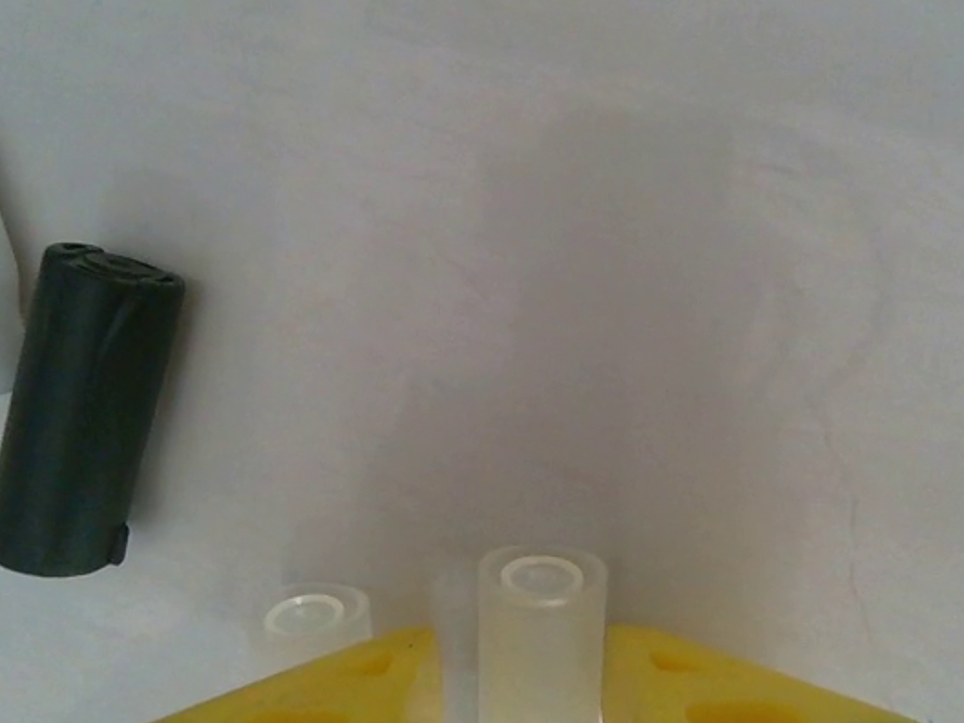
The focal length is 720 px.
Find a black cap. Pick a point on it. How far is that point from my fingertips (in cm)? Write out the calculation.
Where the fingertips would meet: pixel (520, 662), depth ≈ 9.4 cm
Black cap: pixel (79, 406), depth ≈ 8.0 cm
Forward = object depth - fingertip depth = 8.0 - 9.4 = -1.4 cm
Right of the fingertips ≈ -5.0 cm
Down from the fingertips ≈ -3.4 cm
Distance = √(forward² + right² + down²) = √((-1.4)² + (-5.0)² + (-3.4)²) = 6.2 cm
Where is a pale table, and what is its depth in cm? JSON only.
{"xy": [691, 324], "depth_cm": 8.3}
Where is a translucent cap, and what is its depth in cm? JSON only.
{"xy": [541, 661], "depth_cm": 9.0}
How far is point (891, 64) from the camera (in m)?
0.07
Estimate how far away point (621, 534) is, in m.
0.09
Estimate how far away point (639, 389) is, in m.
0.09
